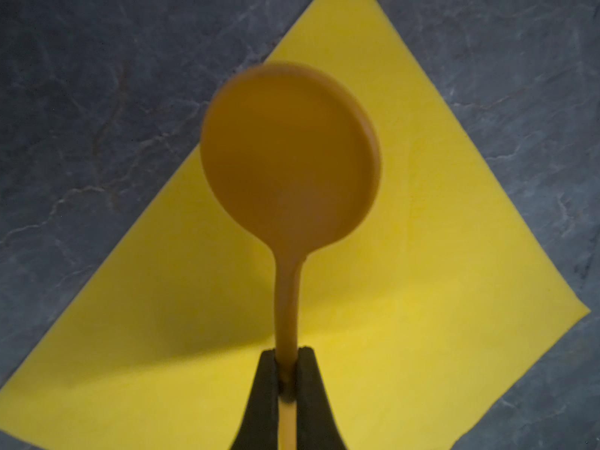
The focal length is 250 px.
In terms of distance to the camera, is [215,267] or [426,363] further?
[426,363]

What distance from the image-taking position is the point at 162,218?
0.290 ft

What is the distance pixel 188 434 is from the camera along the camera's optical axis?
0.361 ft

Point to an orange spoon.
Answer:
(289, 156)

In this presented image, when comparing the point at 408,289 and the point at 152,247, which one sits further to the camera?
the point at 408,289

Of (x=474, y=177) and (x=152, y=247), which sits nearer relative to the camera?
(x=152, y=247)

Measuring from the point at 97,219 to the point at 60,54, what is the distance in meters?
0.049

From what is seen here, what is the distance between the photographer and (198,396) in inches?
4.21

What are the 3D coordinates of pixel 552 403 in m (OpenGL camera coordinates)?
(0.154, -0.102, -0.168)

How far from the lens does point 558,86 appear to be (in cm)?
11.8

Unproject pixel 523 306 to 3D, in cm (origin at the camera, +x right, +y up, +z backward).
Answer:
(11.7, -4.0, -14.3)

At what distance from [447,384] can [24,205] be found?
201 mm

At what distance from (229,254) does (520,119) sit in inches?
5.32

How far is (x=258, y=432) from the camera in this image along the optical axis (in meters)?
0.063

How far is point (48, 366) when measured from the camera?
9.0 centimetres

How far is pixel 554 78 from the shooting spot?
11.6cm

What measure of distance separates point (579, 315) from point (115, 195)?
23.9 centimetres

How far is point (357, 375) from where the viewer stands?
0.125 meters
